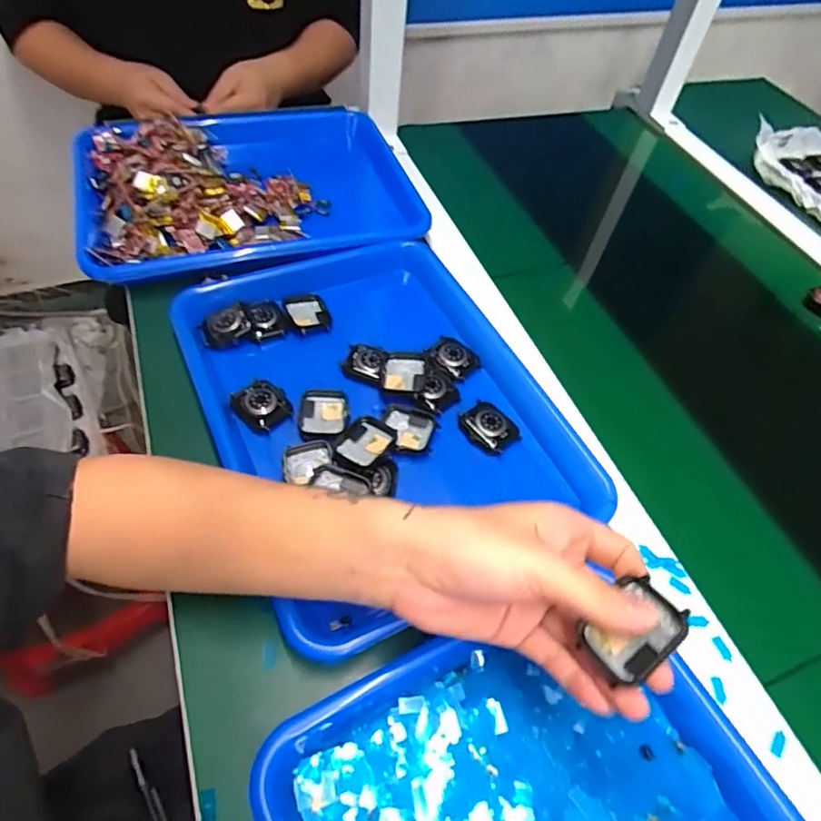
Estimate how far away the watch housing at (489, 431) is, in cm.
44.4
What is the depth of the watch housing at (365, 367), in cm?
47.3
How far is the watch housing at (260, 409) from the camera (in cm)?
44.1
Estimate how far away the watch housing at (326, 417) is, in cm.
44.0
